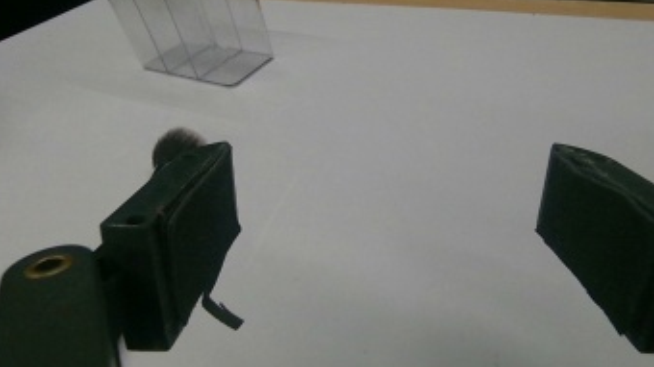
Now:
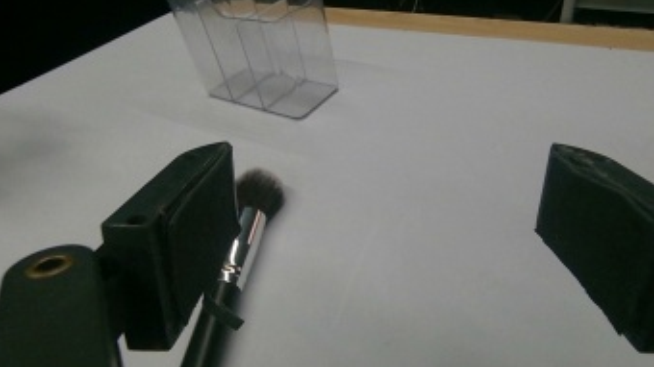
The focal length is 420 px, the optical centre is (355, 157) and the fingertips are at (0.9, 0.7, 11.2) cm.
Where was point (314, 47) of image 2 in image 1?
[246, 14]
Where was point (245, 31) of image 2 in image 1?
out of view
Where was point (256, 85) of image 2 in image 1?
[191, 58]
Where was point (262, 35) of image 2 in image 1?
[191, 1]
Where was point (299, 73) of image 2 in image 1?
[233, 44]
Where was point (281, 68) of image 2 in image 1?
[214, 39]
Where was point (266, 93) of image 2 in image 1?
[200, 64]
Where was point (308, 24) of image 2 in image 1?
out of view
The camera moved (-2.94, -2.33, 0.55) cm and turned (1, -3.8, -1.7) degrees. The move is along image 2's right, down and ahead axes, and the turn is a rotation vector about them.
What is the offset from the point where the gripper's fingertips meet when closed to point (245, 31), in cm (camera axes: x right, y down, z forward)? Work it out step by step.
Same point in image 1: out of view, so can't triangulate
Estimated depth ≈ 31.5 cm
Right of the camera = (x - centre x) × depth / focal length = (245 - 355) × 31.5 / 420 = -8.2 cm
Down from the camera = (y - centre y) × depth / focal length = (31 - 157) × 31.5 / 420 = -9.4 cm
Offset = (right, down, depth) - fingertips = (-8.2, -9.4, 31.5) - (0.9, 0.7, 11.2) = (-9.1, -10.1, 20.3) cm
If I closed now, would that point be between the fingertips? no
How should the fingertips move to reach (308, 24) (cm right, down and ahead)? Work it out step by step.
Same point in image 1: out of view, so can't triangulate
Estimated depth ≈ 32.2 cm
Right of the camera = (x - centre x) × depth / focal length = (308 - 355) × 32.2 / 420 = -3.6 cm
Down from the camera = (y - centre y) × depth / focal length = (24 - 157) × 32.2 / 420 = -10.2 cm
Offset = (right, down, depth) - fingertips = (-3.6, -10.2, 32.2) - (0.9, 0.7, 11.2) = (-4.5, -10.9, 21.0) cm
If I closed now, would that point be between the fingertips? no
